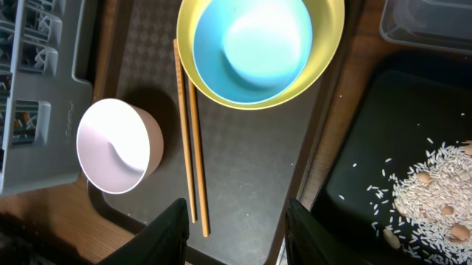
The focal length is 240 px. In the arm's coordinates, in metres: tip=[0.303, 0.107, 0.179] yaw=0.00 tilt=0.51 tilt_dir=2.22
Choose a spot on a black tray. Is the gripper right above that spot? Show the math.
Black tray: at (418, 92)
Spot straight below the gripper: (287, 157)
Offset right in the picture: about 0.123 m
Offset up in the picture: about 0.069 m
Picture right, in the arm's axes = (cos(yaw), sin(yaw)) = (cos(0.00), sin(0.00)) = (1.000, 0.000)
Picture up, in the arm's axes = (-sin(yaw), cos(yaw)) = (0.000, 1.000)
Move = offset right * picture right + offset up * picture up = 0.123 * (1.000, 0.000) + 0.069 * (0.000, 1.000) = (0.123, 0.069) m
Target = tip + move = (0.303, 0.107) + (0.123, 0.069) = (0.426, 0.176) m
Length of the move = sqrt(0.123^2 + 0.069^2) = 0.141 m
Lined up (within 0.02 m)? 0.141 >= 0.02, so no
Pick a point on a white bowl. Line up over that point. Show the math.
White bowl: at (120, 142)
Spot straight below the gripper: (287, 157)
Offset right in the picture: about -0.237 m
Offset up in the picture: about 0.009 m
Picture right, in the arm's axes = (cos(yaw), sin(yaw)) = (cos(0.00), sin(0.00)) = (1.000, 0.000)
Picture up, in the arm's axes = (-sin(yaw), cos(yaw)) = (0.000, 1.000)
Move = offset right * picture right + offset up * picture up = -0.237 * (1.000, 0.000) + 0.009 * (0.000, 1.000) = (-0.237, 0.009) m
Target = tip + move = (0.303, 0.107) + (-0.237, 0.009) = (0.066, 0.116) m
Length of the move = sqrt((-0.237)^2 + 0.009^2) = 0.237 m
Already lined up (within 0.02 m)? 0.237 >= 0.02, so no
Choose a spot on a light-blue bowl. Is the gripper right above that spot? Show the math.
Light-blue bowl: at (253, 40)
Spot straight below the gripper: (287, 157)
Offset right in the picture: about -0.039 m
Offset up in the picture: about 0.133 m
Picture right, in the arm's axes = (cos(yaw), sin(yaw)) = (cos(0.00), sin(0.00)) = (1.000, 0.000)
Picture up, in the arm's axes = (-sin(yaw), cos(yaw)) = (0.000, 1.000)
Move = offset right * picture right + offset up * picture up = -0.039 * (1.000, 0.000) + 0.133 * (0.000, 1.000) = (-0.039, 0.133) m
Target = tip + move = (0.303, 0.107) + (-0.039, 0.133) = (0.264, 0.240) m
Length of the move = sqrt((-0.039)^2 + 0.133^2) = 0.139 m
Lined up (within 0.02 m)? 0.139 >= 0.02, so no
